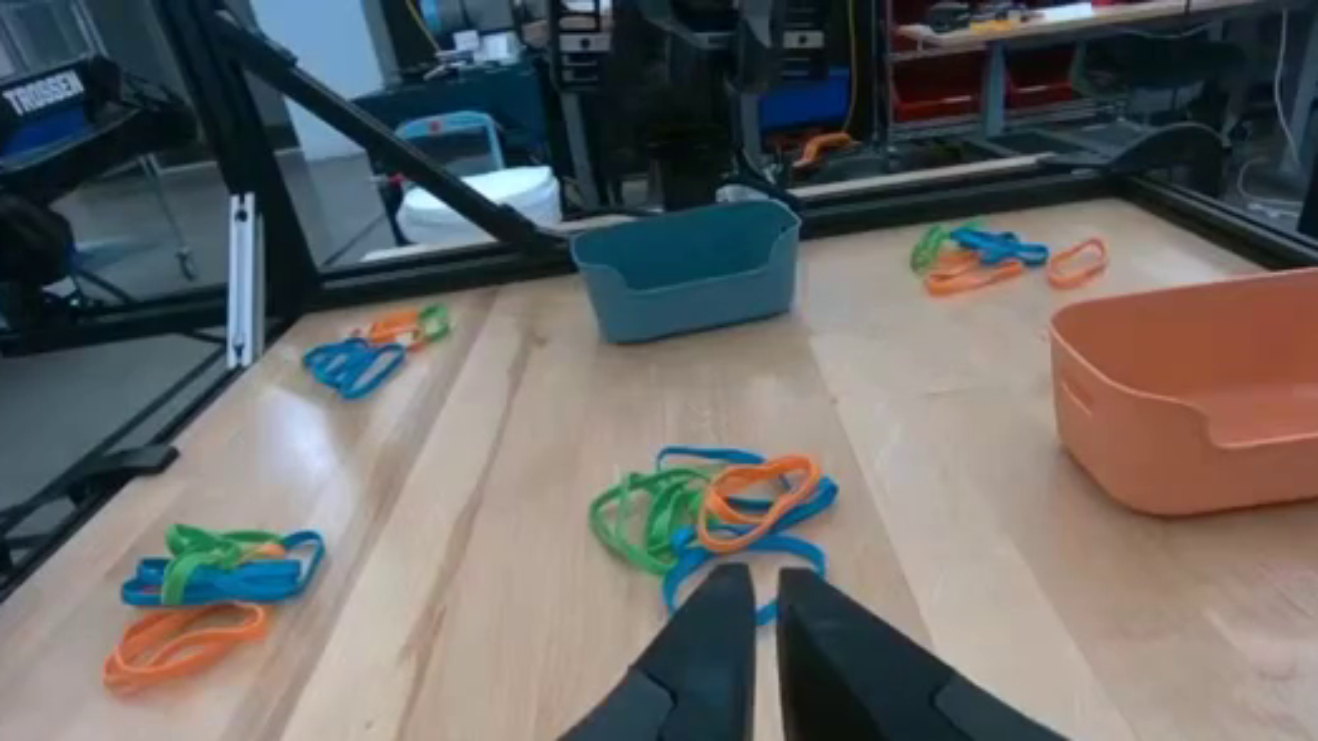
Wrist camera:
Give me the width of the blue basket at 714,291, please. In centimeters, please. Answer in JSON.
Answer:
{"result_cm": 14.1}
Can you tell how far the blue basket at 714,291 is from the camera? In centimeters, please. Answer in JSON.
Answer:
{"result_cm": 53.9}
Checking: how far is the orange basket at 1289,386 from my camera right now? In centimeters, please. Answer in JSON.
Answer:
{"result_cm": 38.0}
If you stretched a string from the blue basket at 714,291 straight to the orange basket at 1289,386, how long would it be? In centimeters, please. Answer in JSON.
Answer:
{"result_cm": 31.9}
